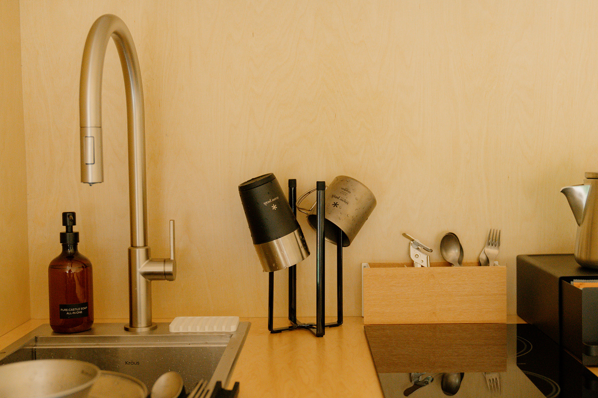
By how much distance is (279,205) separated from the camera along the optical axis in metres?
1.02

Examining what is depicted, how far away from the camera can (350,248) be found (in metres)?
1.21

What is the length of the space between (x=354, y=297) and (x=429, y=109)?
0.46 m

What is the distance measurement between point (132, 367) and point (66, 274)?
22 cm

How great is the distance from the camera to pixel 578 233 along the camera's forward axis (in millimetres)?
1057

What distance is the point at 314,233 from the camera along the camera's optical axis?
121 cm

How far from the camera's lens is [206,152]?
3.96ft

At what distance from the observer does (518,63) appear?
119cm

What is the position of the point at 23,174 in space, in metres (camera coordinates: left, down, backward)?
(0.61, -0.05, -1.20)

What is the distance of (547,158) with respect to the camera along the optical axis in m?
1.21

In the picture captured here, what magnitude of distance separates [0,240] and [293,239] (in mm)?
602

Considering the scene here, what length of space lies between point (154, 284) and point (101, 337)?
19 cm

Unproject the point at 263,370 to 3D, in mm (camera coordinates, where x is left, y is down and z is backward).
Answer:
(59, 289, -904)

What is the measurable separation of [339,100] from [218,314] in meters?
0.55

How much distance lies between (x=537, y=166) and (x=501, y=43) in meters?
0.29

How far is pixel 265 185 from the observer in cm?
101

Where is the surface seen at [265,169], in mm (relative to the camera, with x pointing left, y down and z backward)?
(76, -65, -1207)

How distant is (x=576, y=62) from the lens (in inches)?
47.0
